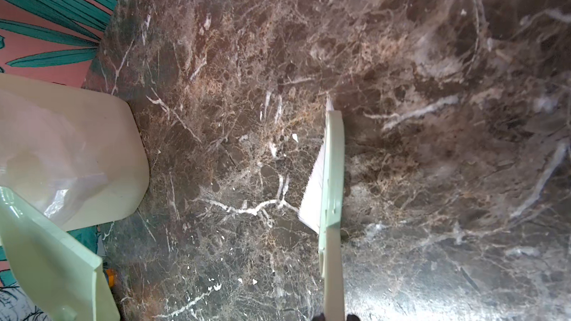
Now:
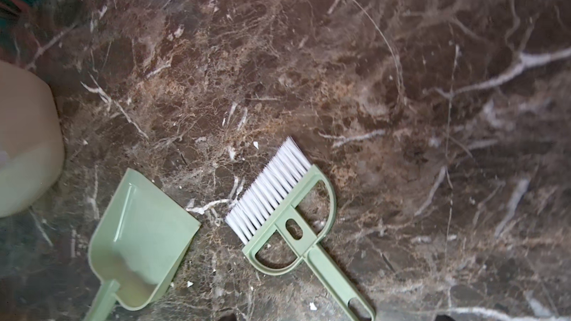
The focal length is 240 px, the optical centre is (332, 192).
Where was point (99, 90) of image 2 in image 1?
[159, 101]
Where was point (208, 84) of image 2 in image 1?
[241, 76]
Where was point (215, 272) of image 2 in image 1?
[274, 273]
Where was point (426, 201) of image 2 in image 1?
[529, 197]
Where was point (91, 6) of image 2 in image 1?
[139, 18]
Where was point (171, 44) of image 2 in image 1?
[203, 38]
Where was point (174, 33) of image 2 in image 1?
[204, 26]
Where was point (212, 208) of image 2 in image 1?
[263, 209]
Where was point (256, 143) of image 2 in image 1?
[295, 136]
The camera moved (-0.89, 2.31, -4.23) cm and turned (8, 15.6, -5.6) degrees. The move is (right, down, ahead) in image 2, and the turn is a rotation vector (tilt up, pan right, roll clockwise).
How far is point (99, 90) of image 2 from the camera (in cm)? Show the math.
In image 1: (159, 101)
Lens distortion: small
With the camera's turn undone = (159, 101) rotated by (-8, -15.6, 5.6) degrees = (59, 95)
Parallax in x = 59 - 99 = -40 px
Pixels from centre = 59 - 332 = -273 px
Depth = (focal length * move right - pixels from centre * move ahead) / parallax = (240 * (-0.89) - (-273) * (-4.23)) / (-40) = (-213.6 - 1154.79) / (-40) = -1368.39 / (-40) = 34.2 cm
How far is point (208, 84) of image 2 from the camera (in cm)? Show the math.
In image 1: (241, 76)
Lens distortion: small, but non-square pixels can throw off triangulation
Estimated depth: about 27.0 cm
